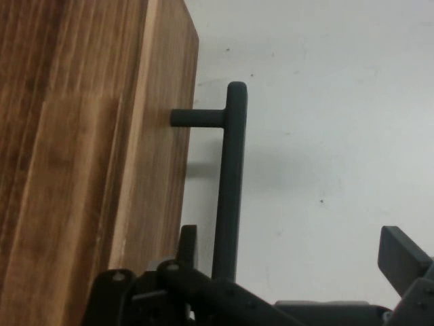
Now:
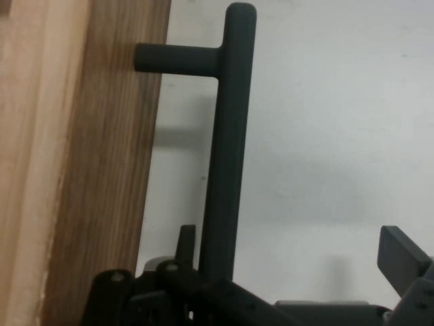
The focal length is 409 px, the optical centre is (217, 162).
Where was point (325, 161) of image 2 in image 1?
[419, 182]
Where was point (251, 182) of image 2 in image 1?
[361, 200]
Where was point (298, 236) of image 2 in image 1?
hidden
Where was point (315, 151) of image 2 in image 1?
[410, 174]
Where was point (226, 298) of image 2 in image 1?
on the gripper
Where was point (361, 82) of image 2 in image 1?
out of view
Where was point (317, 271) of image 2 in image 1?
hidden
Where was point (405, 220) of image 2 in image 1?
out of view
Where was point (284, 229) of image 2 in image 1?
hidden
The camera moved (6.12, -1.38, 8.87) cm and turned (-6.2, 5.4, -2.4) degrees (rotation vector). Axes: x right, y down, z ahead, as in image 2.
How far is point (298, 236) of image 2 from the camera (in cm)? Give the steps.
In image 1: hidden, so can't triangulate
Depth ≈ 24.3 cm
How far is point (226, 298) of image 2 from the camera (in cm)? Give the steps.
In image 1: it moves with the camera, so can't triangulate
Depth ≈ 10.4 cm
